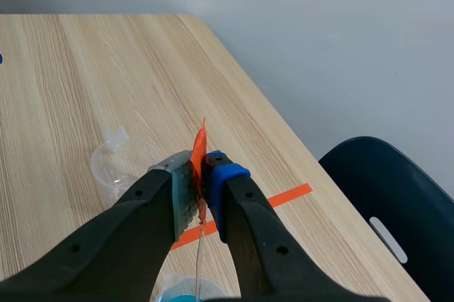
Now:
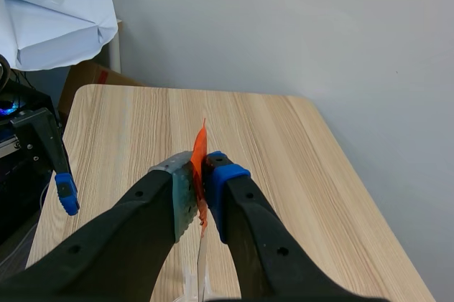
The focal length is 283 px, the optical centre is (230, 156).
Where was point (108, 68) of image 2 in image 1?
out of view
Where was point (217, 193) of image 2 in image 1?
on the gripper
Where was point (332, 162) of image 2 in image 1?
[221, 61]
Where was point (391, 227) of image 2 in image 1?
[286, 121]
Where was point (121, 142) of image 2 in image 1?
[22, 63]
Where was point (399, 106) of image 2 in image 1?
[269, 11]
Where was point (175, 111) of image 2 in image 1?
[71, 34]
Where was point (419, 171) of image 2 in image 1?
[295, 67]
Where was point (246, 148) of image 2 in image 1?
[145, 57]
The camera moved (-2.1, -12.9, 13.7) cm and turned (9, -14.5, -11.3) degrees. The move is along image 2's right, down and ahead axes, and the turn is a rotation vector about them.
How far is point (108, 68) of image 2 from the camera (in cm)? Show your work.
In image 1: out of view, so can't triangulate
Depth ~ 94.6 cm
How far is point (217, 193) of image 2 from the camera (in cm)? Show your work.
In image 1: it moves with the camera, so can't triangulate
Depth ~ 10.5 cm
